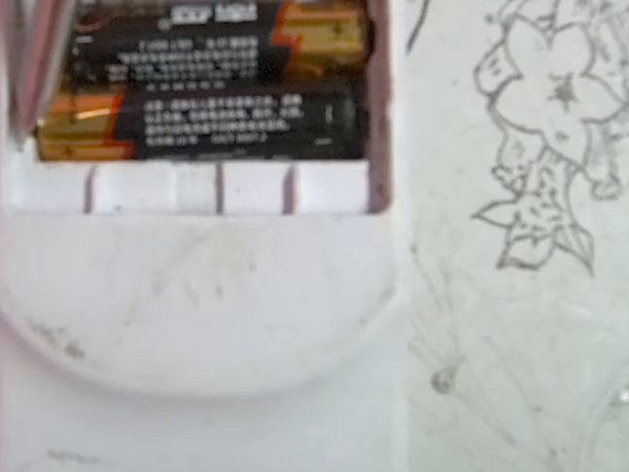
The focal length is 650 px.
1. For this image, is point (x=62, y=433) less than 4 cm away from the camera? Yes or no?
No.
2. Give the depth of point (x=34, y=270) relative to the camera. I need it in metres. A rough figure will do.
That's 0.08 m.
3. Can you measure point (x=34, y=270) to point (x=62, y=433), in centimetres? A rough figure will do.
It's about 2 cm.
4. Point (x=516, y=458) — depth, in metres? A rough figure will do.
Maybe 0.11 m.
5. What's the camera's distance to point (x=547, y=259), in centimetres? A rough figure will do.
11 cm from the camera.
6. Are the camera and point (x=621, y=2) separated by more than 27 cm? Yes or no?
No.
